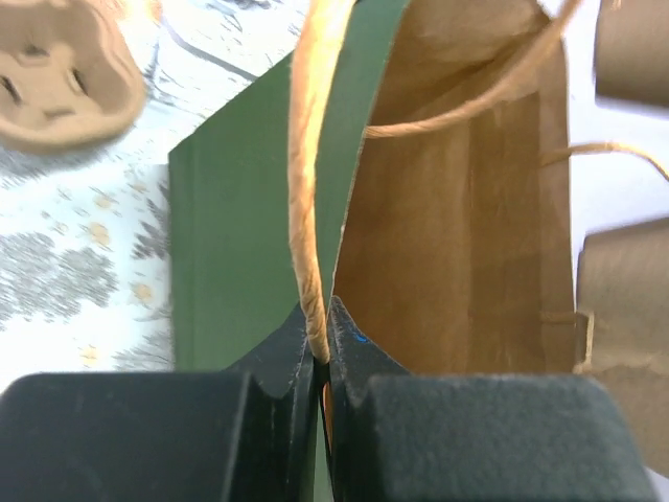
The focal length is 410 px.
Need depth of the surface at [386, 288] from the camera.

Approx. 27.8 cm.

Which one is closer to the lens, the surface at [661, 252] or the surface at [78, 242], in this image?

The surface at [661, 252].

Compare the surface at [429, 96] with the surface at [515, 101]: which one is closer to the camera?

The surface at [515, 101].

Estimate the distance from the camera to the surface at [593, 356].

Approx. 12.3 cm.

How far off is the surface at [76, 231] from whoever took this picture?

Approx. 32.0 cm.

